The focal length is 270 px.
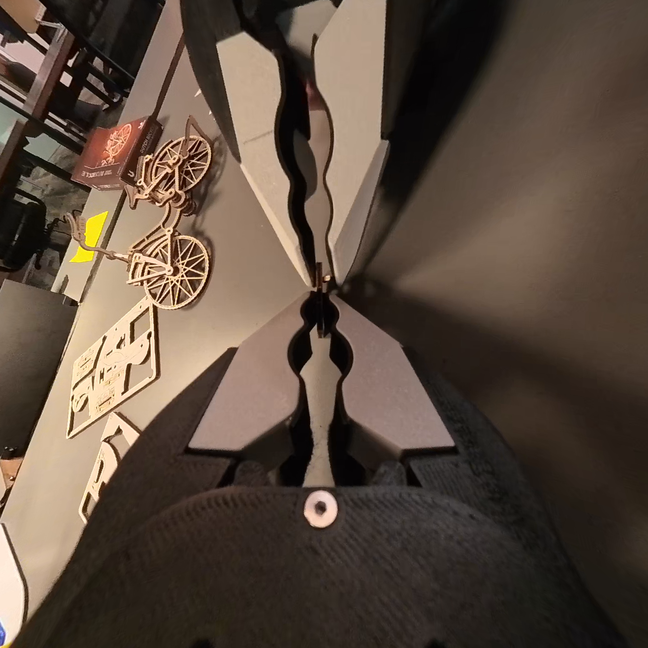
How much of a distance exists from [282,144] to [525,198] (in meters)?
0.11

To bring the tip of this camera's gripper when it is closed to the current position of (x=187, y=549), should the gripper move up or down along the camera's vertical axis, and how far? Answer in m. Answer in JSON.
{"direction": "down", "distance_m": 0.053}

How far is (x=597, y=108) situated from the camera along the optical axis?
11.0cm

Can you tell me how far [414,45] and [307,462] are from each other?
175 millimetres

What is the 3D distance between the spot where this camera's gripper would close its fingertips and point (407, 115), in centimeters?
11.7

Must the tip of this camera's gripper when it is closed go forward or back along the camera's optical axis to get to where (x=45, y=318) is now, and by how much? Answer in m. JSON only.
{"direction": "forward", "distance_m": 0.261}

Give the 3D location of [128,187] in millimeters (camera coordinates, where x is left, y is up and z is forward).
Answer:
(189, 132, 262)

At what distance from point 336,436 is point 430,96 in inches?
7.62

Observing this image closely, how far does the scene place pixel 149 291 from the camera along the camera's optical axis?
0.24 m

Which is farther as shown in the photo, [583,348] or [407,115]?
[407,115]

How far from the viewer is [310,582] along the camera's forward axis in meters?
0.04

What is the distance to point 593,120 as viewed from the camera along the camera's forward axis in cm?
11.0

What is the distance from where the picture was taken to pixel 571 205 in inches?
4.22

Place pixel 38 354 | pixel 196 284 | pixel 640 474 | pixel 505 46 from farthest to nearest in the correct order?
pixel 38 354 > pixel 196 284 > pixel 505 46 > pixel 640 474

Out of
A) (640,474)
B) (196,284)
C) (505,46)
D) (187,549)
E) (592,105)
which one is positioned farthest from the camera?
(196,284)

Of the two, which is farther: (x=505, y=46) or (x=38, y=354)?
(x=38, y=354)

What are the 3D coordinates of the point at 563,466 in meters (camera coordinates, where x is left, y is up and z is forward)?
(-0.081, -0.048, 0.091)

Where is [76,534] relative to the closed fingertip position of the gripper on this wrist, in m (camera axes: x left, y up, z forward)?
(0.219, -0.201, 0.087)

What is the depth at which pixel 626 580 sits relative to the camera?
3.12 inches

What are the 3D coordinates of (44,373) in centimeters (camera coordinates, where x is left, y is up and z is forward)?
(43.0, -7.7, 41.8)

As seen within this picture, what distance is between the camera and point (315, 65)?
0.322 ft

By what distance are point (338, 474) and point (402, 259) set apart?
111 millimetres

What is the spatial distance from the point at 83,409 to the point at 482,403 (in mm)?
374

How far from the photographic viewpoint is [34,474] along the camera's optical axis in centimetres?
31.5

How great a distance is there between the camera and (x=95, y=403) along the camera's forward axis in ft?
0.89

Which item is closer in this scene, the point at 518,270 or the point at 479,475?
the point at 479,475

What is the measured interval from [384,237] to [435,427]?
108 millimetres
